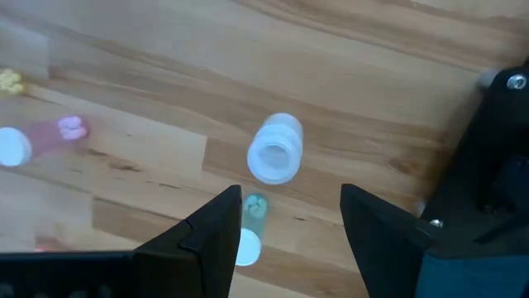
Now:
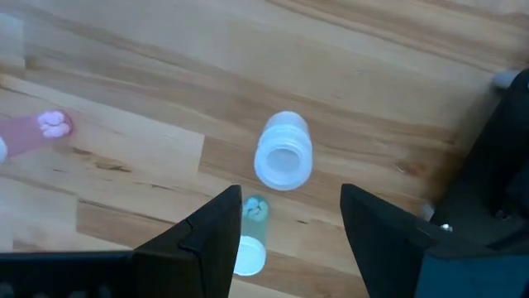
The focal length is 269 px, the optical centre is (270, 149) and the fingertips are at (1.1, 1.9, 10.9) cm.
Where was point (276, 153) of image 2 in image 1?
[267, 149]
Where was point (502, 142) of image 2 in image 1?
[485, 139]
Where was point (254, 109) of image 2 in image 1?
[254, 112]
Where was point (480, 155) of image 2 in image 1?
[466, 152]
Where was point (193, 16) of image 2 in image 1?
[197, 28]
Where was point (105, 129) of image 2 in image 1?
[118, 132]
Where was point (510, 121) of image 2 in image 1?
[492, 119]
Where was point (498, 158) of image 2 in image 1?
[482, 155]
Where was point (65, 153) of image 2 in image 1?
[82, 154]
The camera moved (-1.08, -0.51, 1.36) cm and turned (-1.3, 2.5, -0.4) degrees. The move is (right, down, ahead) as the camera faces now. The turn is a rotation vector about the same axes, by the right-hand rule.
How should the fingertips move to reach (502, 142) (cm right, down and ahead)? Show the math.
Match in image 1: (485, 139)
Lens distortion: small
Corrected for the turn = (485, 139) rotated by (1.3, -2.5, 0.4) degrees = (467, 135)
Parallax in x = 467 - 502 = -35 px
Pixels from centre = 467 - 270 = 197 px
Depth = (focal length * move right - pixels from centre * move ahead) / parallax = (269 * (-1.08) - 197 * 1.36) / (-35) = (-290.52 - 267.92) / (-35) = -558.44 / (-35) = 16.0 cm
Right of the camera = (x - centre x) * depth / focal length = (502 - 270) * 16.0 / 269 = 13.8 cm
Down from the camera = (y - centre y) * depth / focal length = (142 - 149) * 16.0 / 269 = -0.4 cm
From the fingertips = (right, down, depth) - fingertips = (13.8, -0.4, 16.0) - (1.1, 1.9, 10.9) = (12.7, -2.3, 5.1) cm
Between the fingers? no
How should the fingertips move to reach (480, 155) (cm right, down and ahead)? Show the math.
Match in image 1: (466, 152)
Lens distortion: small
Corrected for the turn = (466, 152) rotated by (1.3, -2.5, 0.4) degrees = (449, 147)
Parallax in x = 449 - 480 = -31 px
Pixels from centre = 449 - 270 = 179 px
Depth = (focal length * move right - pixels from centre * move ahead) / parallax = (269 * (-1.08) - 179 * 1.36) / (-31) = (-290.52 - 243.44) / (-31) = -533.96 / (-31) = 17.2 cm
Right of the camera ~ 13.6 cm
Down from the camera ~ 0.4 cm
From the fingertips = (right, down, depth) - fingertips = (13.6, 0.4, 17.2) - (1.1, 1.9, 10.9) = (12.5, -1.5, 6.3) cm
Between the fingers? no
